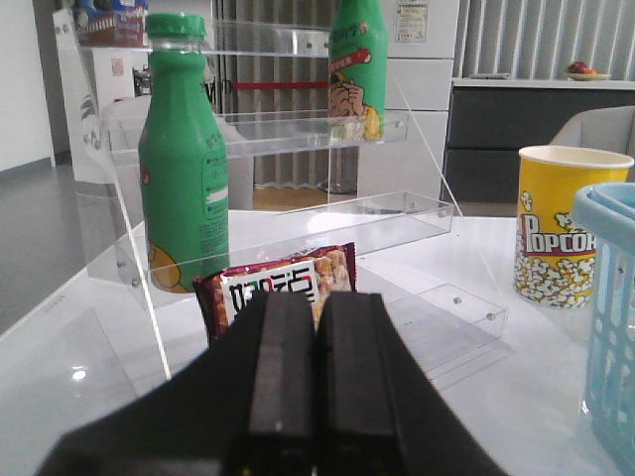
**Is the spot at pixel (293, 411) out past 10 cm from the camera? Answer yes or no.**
No.

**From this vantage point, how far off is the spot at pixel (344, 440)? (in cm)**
Roughly 6.7 cm.

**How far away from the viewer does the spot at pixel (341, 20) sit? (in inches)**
About 20.8 in.

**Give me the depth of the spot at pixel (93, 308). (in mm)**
Roughly 570 mm.

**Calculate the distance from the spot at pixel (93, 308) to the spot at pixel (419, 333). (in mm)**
Approximately 373 mm.

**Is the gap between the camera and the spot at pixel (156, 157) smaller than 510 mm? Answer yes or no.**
Yes.

